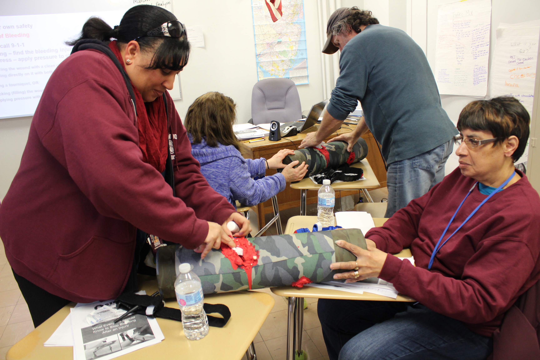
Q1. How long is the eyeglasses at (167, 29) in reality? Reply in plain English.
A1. The length of the eyeglasses at (167, 29) is about 0.128 meters.

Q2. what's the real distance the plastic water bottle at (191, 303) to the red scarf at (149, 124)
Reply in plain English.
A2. As the crow flies, the plastic water bottle at (191, 303) to the red scarf at (149, 124) is 0.496 meters.

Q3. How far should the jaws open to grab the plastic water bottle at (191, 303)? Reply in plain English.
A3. For the plastic water bottle at (191, 303), the width is 0.061 meters.

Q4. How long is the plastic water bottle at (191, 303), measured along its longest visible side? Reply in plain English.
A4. The length of the plastic water bottle at (191, 303) is about 0.194 meters.

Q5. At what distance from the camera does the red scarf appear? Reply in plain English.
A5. The red scarf lies at roughly 1.230 meters from the camera.

